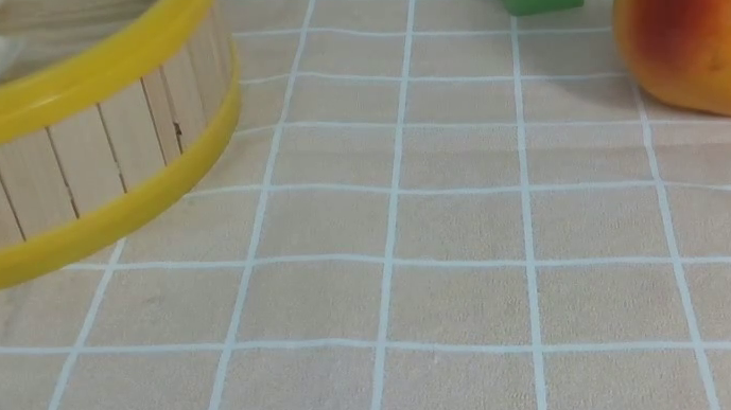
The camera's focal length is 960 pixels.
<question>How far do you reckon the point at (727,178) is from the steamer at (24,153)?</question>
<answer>243mm</answer>
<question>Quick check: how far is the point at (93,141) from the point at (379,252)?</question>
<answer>102mm</answer>
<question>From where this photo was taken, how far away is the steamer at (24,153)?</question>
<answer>311mm</answer>
